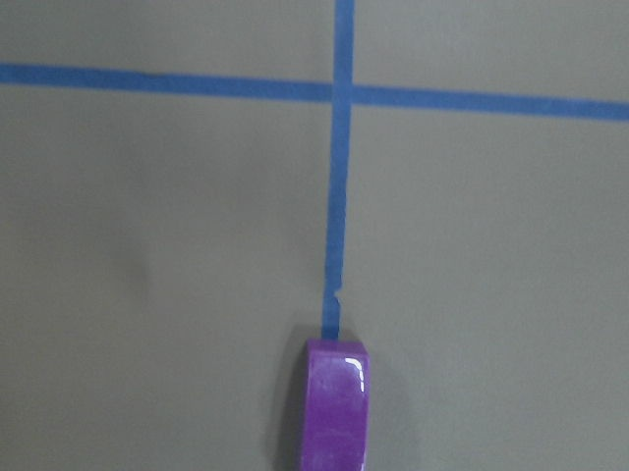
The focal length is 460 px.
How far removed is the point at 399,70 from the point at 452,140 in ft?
0.154

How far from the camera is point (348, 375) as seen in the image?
231 millimetres

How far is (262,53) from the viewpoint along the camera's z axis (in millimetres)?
234

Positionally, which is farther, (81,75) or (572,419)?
(572,419)

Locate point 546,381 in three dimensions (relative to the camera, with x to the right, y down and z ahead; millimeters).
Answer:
(135, 84, 264)

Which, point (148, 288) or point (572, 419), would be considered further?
point (572, 419)

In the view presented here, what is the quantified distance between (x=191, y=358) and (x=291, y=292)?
2.58 inches

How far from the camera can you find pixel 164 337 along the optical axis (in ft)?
0.811

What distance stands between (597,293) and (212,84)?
243mm

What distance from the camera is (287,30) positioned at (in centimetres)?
23.4

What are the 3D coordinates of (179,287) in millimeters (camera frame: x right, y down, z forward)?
(-73, 27, 245)

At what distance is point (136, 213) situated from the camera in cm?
24.0

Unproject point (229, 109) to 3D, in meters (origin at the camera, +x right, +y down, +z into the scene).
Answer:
(-0.044, -0.067, 0.237)

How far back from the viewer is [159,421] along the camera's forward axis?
0.826ft

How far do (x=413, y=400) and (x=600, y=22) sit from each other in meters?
0.232

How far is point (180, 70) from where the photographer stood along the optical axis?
0.763 feet

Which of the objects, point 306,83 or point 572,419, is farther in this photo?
point 572,419

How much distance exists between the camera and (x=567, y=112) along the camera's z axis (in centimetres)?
24.8

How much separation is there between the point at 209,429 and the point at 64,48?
0.215 metres

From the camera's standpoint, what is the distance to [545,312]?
260 millimetres

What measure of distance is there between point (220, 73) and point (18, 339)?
0.177 m
